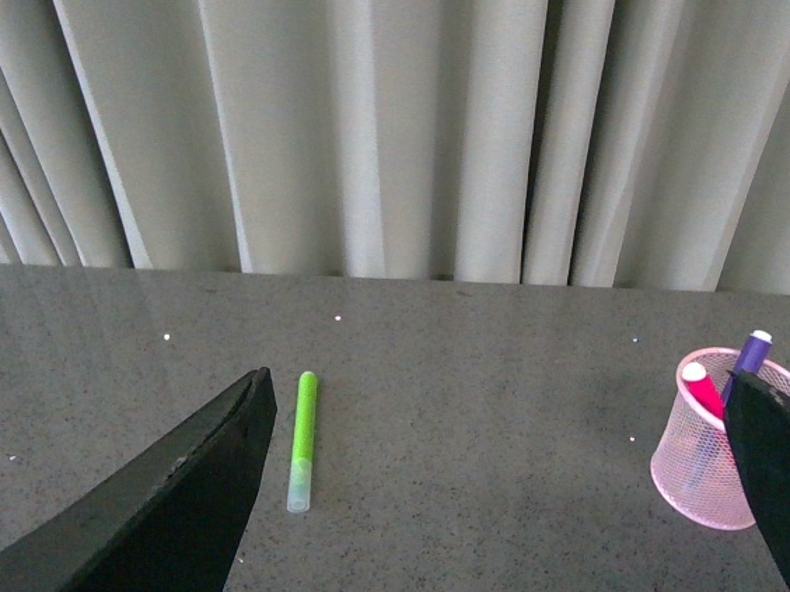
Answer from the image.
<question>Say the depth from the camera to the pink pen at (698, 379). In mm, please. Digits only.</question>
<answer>387</answer>
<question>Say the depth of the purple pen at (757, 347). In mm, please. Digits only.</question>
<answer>380</answer>
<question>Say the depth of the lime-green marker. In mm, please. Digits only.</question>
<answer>453</answer>
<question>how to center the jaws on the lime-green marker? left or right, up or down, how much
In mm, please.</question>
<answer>left: 120 and down: 255</answer>
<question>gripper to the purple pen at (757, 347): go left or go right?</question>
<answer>right</answer>
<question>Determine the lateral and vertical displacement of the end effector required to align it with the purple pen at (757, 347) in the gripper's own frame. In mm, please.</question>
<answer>right: 206 and down: 164</answer>
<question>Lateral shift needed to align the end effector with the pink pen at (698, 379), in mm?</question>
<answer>right: 168</answer>
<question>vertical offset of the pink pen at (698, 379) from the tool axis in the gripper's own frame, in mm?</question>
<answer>down: 187</answer>
